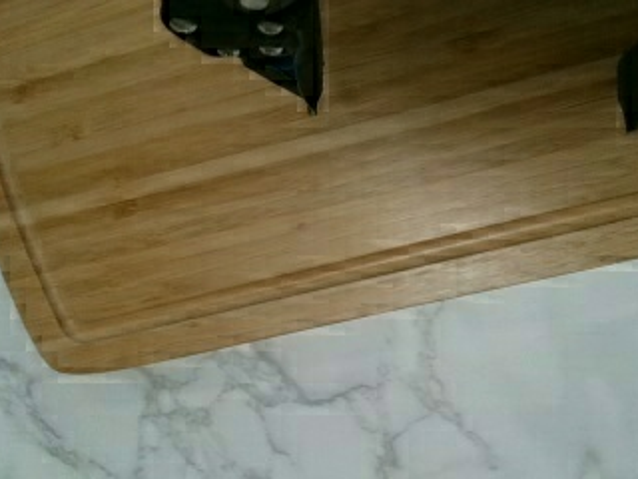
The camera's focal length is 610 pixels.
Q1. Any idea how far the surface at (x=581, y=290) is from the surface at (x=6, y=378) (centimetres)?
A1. 26.7 centimetres or so.

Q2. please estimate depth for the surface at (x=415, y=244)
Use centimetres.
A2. 24.3 centimetres from the camera.

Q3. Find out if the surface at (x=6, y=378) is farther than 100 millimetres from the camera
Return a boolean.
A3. true

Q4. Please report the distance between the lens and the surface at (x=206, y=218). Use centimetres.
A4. It's about 25.8 centimetres away.

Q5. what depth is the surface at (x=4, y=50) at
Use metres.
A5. Roughly 0.268 metres.

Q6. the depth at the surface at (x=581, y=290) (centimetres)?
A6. Its depth is about 24.7 centimetres.

